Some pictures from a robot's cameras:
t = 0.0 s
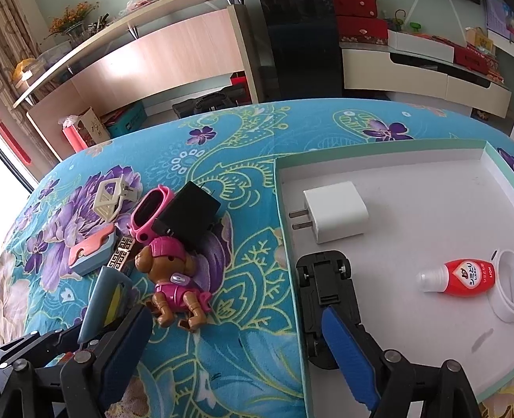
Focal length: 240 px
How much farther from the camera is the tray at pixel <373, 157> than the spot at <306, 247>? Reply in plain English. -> With the spot at <306, 247> set to zero depth, the tray at pixel <373, 157> sits at 1.5 inches.
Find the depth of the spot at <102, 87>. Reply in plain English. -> The spot at <102, 87> appears at a camera distance of 47.8 inches.
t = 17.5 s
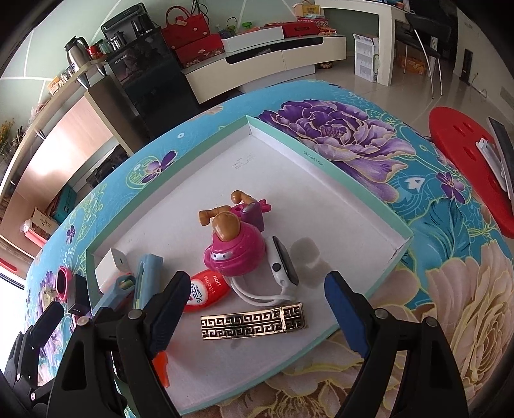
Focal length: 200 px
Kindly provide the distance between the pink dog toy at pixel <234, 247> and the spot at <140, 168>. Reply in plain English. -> The Euclidean distance from the pink dog toy at pixel <234, 247> to the spot at <140, 168> measures 10.1 inches.
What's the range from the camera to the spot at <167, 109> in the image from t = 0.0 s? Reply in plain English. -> The camera sees the spot at <167, 109> in the image from t = 0.0 s at a depth of 62.1 inches.
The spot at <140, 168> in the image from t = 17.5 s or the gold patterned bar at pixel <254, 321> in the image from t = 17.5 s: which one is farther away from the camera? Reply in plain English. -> Between the spot at <140, 168> in the image from t = 17.5 s and the gold patterned bar at pixel <254, 321> in the image from t = 17.5 s, the greater distance from the camera belongs to the spot at <140, 168> in the image from t = 17.5 s.
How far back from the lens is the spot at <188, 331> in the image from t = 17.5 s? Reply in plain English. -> The spot at <188, 331> in the image from t = 17.5 s has a depth from the camera of 5.8 inches.
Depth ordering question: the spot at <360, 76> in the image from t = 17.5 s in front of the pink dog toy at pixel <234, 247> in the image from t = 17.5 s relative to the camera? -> No.
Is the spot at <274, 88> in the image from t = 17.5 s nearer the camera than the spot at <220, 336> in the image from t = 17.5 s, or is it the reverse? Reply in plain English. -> Weighing the spot at <274, 88> in the image from t = 17.5 s against the spot at <220, 336> in the image from t = 17.5 s for camera distance, the nearer is the spot at <220, 336> in the image from t = 17.5 s.
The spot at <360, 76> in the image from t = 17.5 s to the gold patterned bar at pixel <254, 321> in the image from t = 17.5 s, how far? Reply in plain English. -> A straight line from the spot at <360, 76> in the image from t = 17.5 s to the gold patterned bar at pixel <254, 321> in the image from t = 17.5 s would be 70.7 inches long.
